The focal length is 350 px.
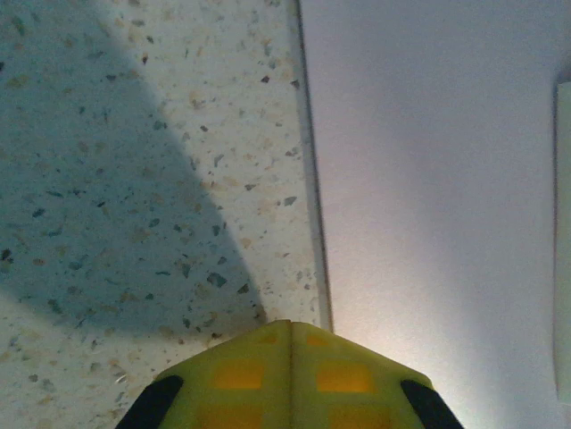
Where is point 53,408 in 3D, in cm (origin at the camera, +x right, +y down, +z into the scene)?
(-5.2, 4.3, 7.7)

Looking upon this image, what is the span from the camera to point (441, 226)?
0.379 ft

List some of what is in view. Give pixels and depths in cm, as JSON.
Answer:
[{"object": "pale pink envelope", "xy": [428, 197], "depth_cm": 11.3}, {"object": "paler strip", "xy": [563, 241], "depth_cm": 14.1}, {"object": "speckled table", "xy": [152, 116], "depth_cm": 8.0}]

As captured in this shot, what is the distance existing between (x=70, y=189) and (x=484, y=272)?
131 mm

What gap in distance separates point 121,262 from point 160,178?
0.021 meters

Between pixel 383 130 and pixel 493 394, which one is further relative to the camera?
pixel 493 394

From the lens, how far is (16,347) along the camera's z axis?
7.3cm

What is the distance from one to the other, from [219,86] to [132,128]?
2.3cm

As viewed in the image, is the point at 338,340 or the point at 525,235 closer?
the point at 338,340

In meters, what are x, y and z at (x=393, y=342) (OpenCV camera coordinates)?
(0.035, 0.041, 0.111)

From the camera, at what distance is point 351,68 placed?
0.099m

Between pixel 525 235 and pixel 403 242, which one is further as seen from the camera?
pixel 525 235

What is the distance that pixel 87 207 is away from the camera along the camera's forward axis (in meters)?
0.077

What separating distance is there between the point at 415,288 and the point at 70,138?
0.344 ft

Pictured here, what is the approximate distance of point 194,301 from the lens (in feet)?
0.285

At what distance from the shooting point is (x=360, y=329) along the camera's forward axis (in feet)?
0.348

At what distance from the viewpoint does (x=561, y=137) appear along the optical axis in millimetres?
136

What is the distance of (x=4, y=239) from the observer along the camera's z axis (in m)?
0.071
